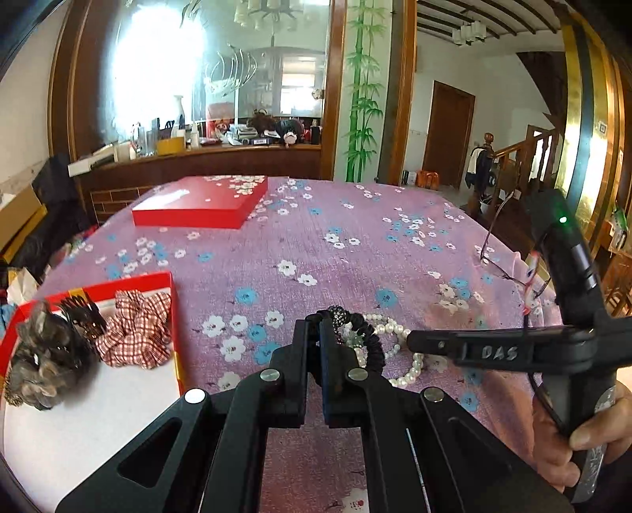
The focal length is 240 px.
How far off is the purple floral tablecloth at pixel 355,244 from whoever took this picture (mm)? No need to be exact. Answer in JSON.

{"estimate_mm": 371}

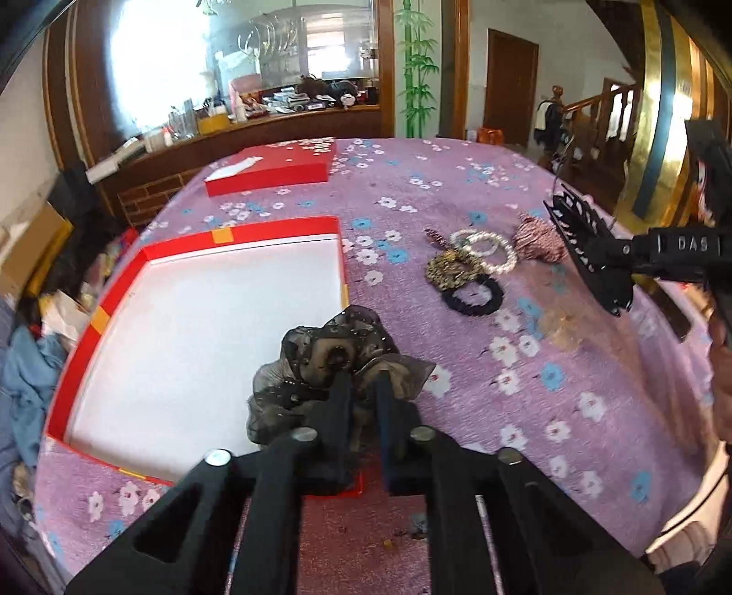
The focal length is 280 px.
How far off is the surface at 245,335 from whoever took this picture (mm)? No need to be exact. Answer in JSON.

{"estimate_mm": 211}

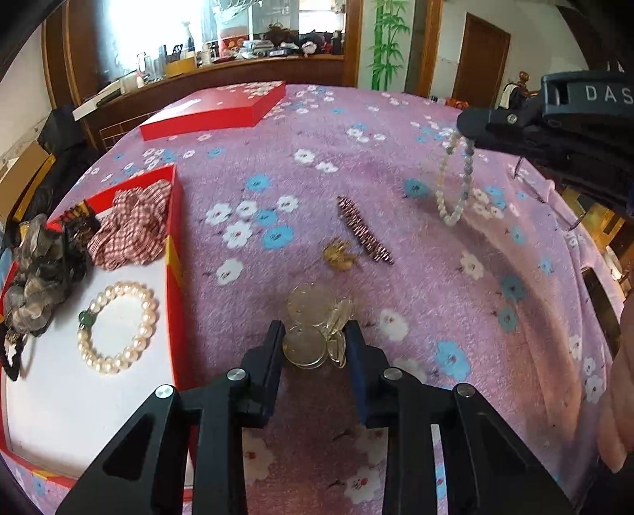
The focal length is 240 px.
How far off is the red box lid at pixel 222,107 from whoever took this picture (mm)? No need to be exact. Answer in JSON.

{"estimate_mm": 307}

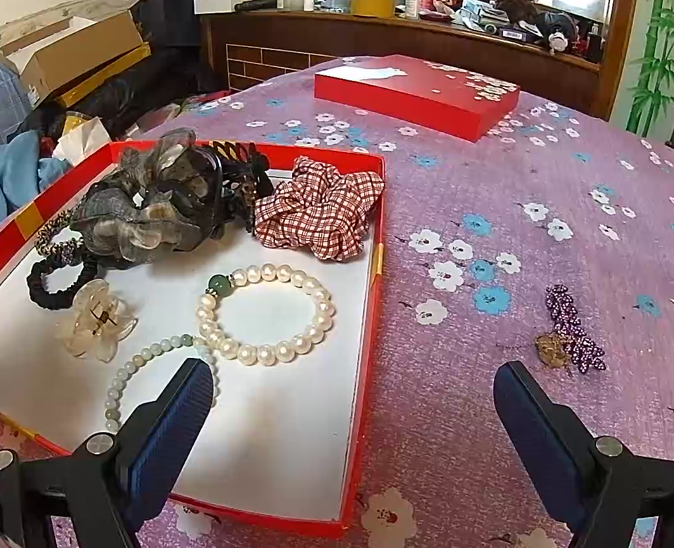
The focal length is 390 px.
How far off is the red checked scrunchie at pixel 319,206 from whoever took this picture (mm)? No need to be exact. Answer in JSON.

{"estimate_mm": 231}

